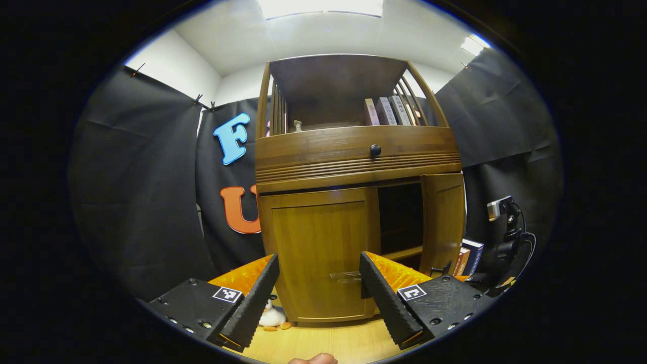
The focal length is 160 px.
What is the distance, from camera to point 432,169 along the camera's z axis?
0.32 meters

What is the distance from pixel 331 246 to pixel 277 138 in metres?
0.30

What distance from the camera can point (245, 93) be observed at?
1.18 meters

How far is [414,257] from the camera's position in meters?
0.31

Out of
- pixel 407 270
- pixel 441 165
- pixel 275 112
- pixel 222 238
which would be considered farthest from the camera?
pixel 222 238

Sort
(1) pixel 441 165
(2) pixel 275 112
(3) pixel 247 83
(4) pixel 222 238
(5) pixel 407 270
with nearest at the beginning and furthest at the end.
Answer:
(5) pixel 407 270 → (1) pixel 441 165 → (2) pixel 275 112 → (4) pixel 222 238 → (3) pixel 247 83

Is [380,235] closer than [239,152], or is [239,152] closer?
[380,235]

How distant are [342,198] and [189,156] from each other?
81.8 cm

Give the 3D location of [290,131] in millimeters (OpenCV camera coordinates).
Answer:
(-150, -282, 718)

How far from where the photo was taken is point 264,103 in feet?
1.24

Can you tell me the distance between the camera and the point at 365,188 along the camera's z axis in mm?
325

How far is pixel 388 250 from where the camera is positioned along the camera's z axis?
13.95 inches

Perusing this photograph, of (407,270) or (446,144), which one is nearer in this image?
(407,270)

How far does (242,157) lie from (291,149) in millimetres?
546

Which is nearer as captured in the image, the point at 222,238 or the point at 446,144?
the point at 446,144

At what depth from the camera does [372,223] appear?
328mm

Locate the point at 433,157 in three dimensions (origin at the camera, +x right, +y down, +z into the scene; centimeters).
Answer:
(27.0, -7.4, 32.2)

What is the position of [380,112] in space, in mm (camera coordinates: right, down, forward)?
(250, -346, 599)

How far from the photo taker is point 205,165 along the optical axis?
2.281 ft

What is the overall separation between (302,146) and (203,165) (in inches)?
27.25

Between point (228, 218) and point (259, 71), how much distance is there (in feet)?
5.38

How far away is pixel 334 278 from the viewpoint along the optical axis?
32.8cm

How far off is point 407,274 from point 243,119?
1.01 metres
